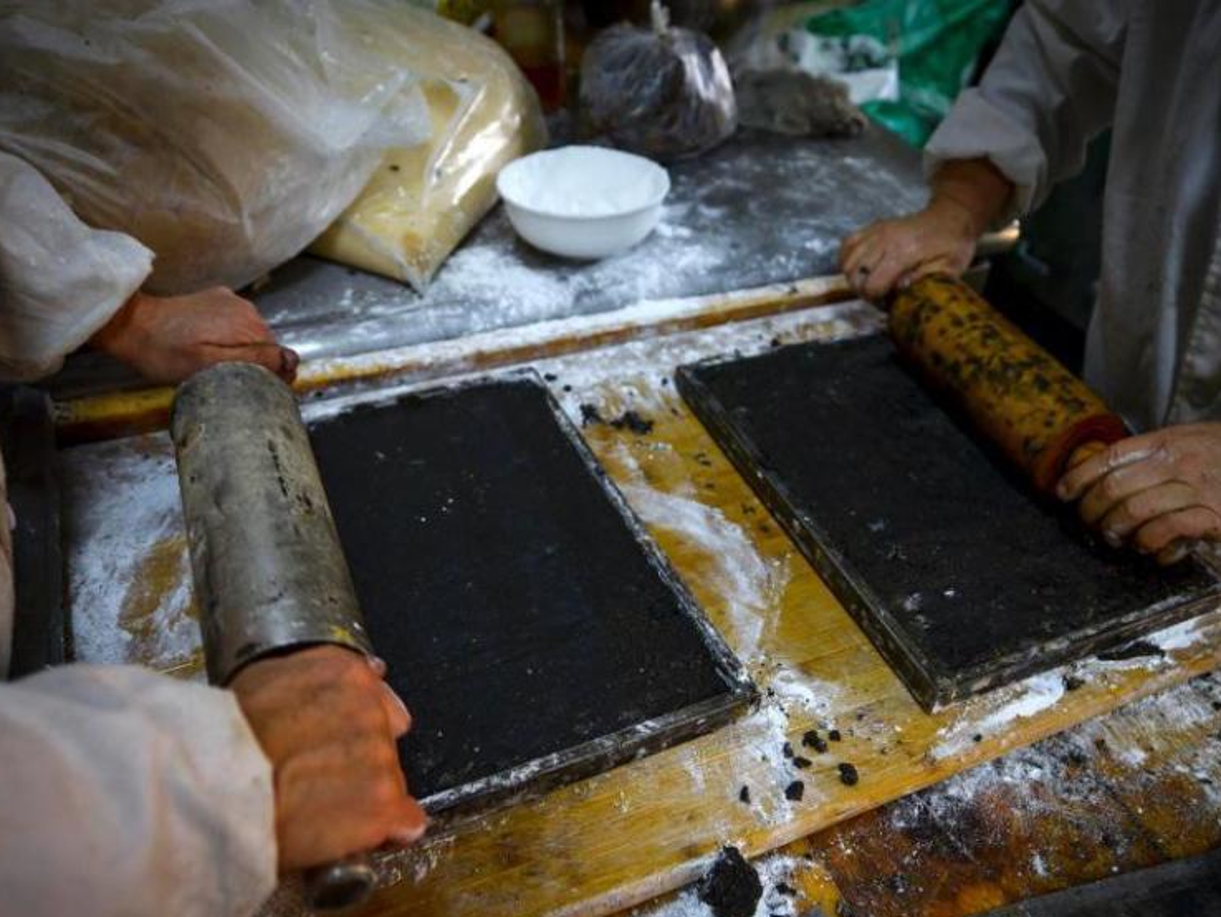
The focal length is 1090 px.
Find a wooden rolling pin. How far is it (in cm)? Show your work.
Pixel: (1001, 379)
Edges: (899, 290), (1091, 456)
Apparent size = √((1091 − 899)² + (456 − 290)²) = 254 px
True size ≈ 18.5 cm
Depth = focal length × true size ÷ apparent size = 1090 × 18.5 ÷ 254 = 79.4 cm
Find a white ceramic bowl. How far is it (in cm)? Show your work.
Pixel: (583, 199)
Edges: (503, 199), (662, 201)
Apparent size = √((662 − 503)² + (201 − 199)²) = 159 px
True size ≈ 15.1 cm
Depth = focal length × true size ÷ apparent size = 1090 × 15.1 ÷ 159 = 103.5 cm
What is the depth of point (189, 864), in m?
0.42
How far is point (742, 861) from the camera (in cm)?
58.1
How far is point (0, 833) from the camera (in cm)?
37.6
